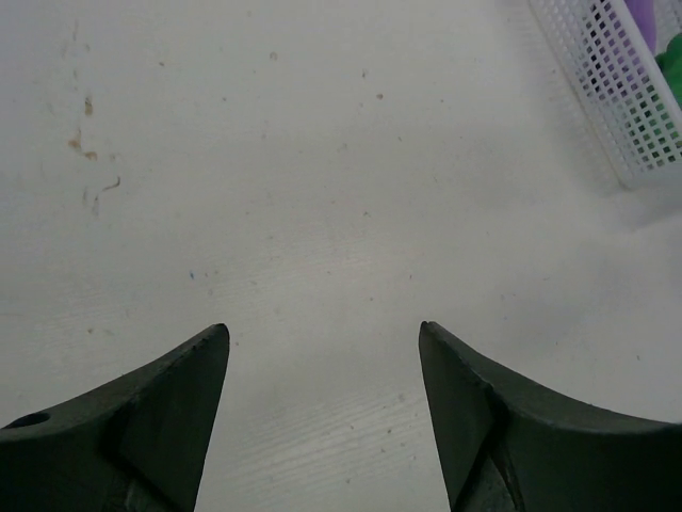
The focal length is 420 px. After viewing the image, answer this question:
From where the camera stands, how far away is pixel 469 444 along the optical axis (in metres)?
0.095

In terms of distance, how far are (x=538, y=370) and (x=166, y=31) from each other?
46.2 centimetres

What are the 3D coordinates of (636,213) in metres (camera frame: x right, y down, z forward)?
(0.351, -0.055, 0.499)

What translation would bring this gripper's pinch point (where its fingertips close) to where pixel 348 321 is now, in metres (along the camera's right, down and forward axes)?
(0.009, 0.028, 0.204)

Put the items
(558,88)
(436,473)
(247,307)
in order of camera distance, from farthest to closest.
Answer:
(558,88) > (436,473) > (247,307)

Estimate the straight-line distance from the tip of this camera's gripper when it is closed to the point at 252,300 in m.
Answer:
0.194

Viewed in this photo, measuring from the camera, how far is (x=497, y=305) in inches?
15.96

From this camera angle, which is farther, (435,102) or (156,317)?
(435,102)

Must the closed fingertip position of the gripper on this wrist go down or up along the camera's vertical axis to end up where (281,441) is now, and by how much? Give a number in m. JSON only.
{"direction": "down", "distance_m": 0.114}

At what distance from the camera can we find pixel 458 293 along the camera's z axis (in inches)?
15.50

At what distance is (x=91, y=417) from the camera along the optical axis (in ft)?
0.233

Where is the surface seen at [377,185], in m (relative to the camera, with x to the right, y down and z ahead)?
(0.028, -0.069, 0.389)

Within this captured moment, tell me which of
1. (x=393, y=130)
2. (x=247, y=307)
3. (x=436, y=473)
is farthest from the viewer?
(x=393, y=130)

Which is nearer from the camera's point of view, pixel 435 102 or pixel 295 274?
pixel 295 274

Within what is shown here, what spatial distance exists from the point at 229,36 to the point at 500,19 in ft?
1.057

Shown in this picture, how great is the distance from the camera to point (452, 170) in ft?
1.381

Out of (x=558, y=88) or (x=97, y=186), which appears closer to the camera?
(x=97, y=186)

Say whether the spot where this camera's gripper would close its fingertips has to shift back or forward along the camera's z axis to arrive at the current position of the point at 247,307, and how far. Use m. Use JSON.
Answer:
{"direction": "forward", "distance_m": 0.179}

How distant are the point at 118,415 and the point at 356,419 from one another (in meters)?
0.286

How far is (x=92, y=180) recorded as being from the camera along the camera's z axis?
31.0 centimetres

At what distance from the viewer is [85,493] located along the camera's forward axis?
0.213 ft

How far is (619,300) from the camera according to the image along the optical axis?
0.461 meters

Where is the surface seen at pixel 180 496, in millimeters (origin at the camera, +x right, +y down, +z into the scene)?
(-42, 59, 103)

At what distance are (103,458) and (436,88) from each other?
445 mm

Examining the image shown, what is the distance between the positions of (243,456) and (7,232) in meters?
0.229

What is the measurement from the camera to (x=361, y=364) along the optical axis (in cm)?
34.9

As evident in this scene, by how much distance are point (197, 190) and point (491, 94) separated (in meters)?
0.334
